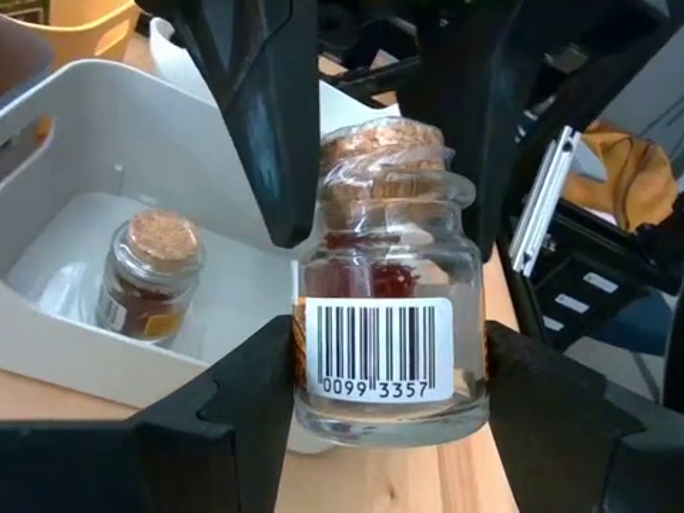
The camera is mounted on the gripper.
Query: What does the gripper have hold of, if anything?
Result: A small corked glass jar
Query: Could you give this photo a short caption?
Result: Robot gripper lifting a corked glass jar
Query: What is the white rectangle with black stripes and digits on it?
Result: It is a barcode label.
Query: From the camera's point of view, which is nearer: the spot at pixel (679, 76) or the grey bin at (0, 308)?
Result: the grey bin at (0, 308)
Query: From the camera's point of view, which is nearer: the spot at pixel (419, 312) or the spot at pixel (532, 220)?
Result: the spot at pixel (419, 312)
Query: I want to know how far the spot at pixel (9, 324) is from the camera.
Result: 151 mm
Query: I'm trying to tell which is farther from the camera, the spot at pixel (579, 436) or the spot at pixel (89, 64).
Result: the spot at pixel (89, 64)
